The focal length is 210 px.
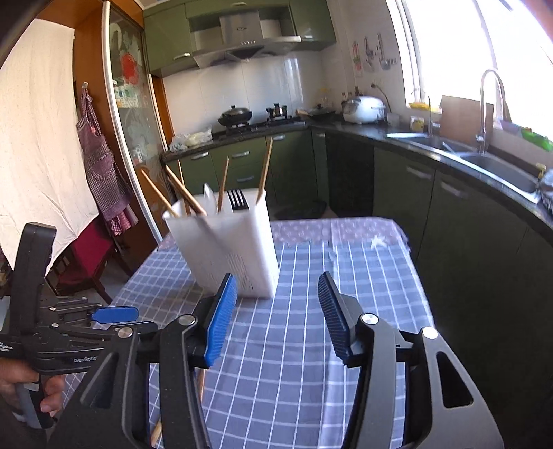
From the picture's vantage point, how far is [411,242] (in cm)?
81.1

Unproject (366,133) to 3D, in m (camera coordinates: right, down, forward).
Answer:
(0.503, -0.521, 1.009)

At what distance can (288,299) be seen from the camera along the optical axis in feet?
1.024

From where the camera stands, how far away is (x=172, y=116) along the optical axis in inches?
70.68

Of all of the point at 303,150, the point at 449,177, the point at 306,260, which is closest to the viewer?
the point at 306,260

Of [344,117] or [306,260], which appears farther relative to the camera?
[344,117]

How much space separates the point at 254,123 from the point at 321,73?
3.153 feet

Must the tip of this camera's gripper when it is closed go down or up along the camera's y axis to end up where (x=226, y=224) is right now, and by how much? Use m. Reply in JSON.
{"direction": "up", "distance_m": 0.040}

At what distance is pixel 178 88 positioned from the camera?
1.666 metres

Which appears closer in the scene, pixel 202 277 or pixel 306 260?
pixel 202 277

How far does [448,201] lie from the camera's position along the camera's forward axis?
1.769 feet

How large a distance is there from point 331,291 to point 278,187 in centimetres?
183.9

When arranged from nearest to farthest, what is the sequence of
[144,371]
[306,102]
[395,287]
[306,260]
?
[144,371] → [395,287] → [306,260] → [306,102]

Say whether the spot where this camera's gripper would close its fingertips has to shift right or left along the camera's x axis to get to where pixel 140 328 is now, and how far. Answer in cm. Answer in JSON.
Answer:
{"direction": "left", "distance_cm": 5.7}

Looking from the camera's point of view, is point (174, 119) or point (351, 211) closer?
point (351, 211)

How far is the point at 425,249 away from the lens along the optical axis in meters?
0.721

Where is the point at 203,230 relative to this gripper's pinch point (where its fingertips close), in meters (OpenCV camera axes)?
(-0.091, -0.033, 0.132)

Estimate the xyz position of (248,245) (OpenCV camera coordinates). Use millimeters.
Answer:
(-32, 21, 261)

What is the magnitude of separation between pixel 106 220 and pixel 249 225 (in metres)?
1.301

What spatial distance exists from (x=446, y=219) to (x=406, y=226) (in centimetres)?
26.1

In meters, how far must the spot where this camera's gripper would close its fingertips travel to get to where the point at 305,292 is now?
0.205

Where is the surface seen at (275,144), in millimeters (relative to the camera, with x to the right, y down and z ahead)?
(4, -696, 1676)

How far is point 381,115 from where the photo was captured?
1.292 m

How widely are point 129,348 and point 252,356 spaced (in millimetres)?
221

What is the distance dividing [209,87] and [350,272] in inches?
86.36

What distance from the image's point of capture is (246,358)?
9.30 inches

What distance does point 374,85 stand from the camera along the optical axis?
1.317 m
